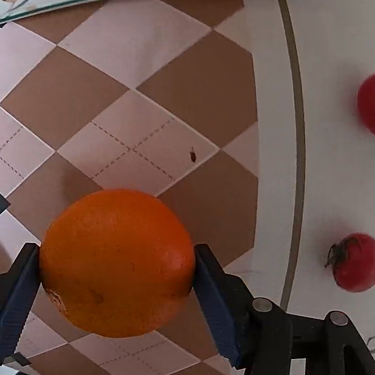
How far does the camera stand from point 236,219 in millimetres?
137

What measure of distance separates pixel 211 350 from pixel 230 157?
110 millimetres

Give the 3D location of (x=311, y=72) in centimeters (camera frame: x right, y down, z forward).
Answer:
(6.7, -5.6, 12.7)

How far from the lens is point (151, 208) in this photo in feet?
0.347

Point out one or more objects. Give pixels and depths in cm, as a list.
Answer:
- orange (116, 262): 9.3 cm

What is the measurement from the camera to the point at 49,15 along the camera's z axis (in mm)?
126

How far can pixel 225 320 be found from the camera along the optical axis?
0.256ft

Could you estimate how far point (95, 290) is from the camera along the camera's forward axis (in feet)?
0.299

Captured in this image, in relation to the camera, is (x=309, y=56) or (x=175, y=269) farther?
(x=309, y=56)

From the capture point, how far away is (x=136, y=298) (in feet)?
0.307

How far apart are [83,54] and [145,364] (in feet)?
0.606

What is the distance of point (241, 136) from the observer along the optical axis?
133 mm

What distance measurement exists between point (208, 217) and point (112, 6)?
121 millimetres

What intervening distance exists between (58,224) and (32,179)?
56 mm

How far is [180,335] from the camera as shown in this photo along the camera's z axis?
0.146 metres

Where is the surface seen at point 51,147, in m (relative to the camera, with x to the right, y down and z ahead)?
(-0.071, -0.021, 0.136)

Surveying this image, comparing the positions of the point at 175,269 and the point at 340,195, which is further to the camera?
the point at 340,195
